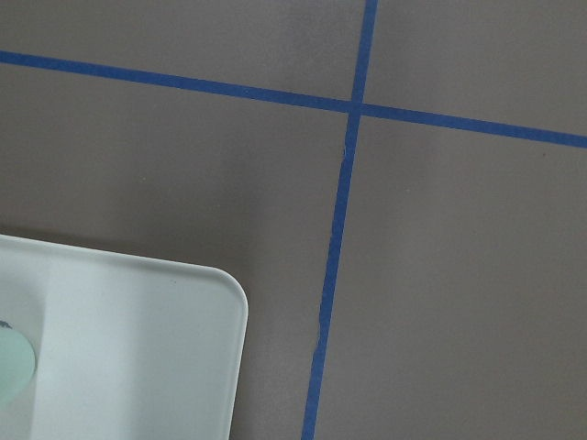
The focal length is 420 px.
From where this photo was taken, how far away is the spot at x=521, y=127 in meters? around 0.357 meters
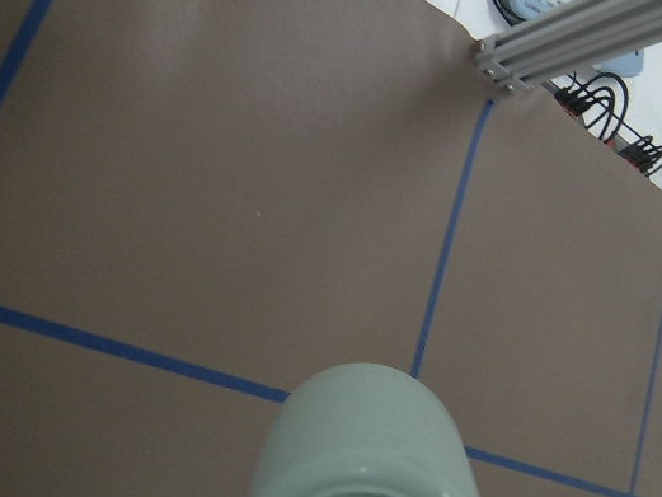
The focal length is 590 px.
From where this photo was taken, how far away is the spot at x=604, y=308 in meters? around 0.714 meters
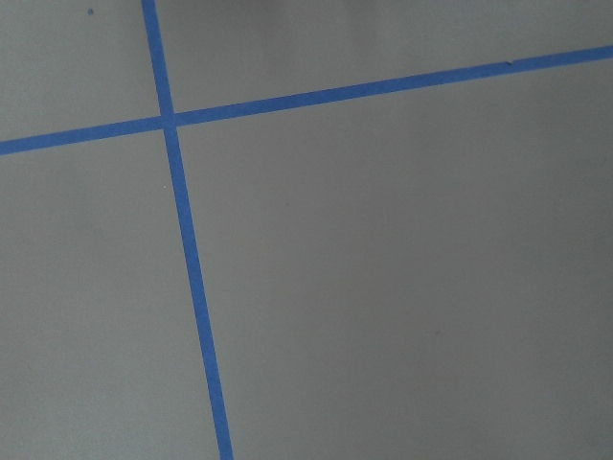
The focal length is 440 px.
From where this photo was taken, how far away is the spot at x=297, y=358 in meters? around 0.348 meters
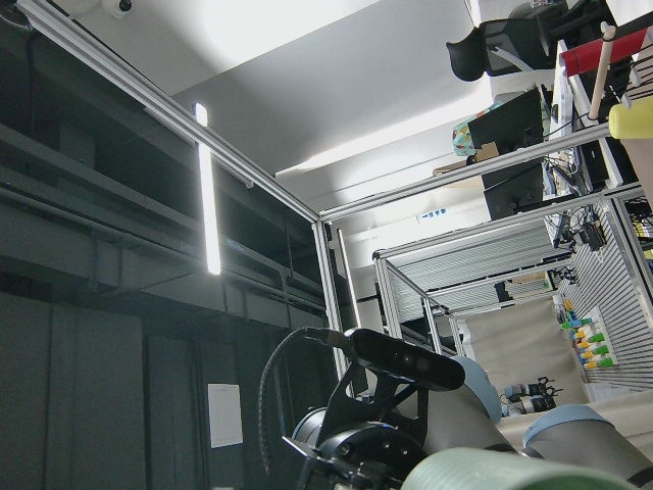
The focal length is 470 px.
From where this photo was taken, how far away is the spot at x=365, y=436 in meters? around 0.296 meters
